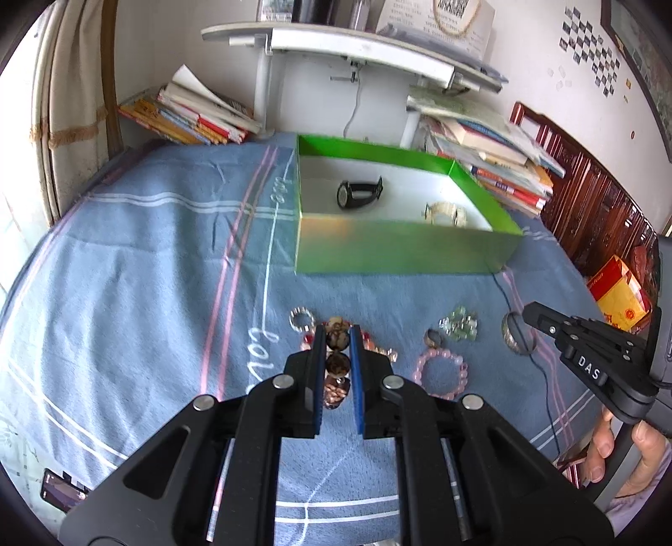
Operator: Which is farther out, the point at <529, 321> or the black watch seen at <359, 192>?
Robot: black watch seen at <359, 192>
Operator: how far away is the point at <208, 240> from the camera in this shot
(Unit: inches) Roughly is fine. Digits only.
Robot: 11
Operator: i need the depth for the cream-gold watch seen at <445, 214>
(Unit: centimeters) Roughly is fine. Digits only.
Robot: 35
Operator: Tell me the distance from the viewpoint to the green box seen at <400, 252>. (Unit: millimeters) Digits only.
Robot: 251
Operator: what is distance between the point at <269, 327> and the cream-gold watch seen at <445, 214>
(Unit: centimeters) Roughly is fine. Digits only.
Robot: 29
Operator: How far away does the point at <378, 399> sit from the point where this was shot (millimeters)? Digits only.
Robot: 70
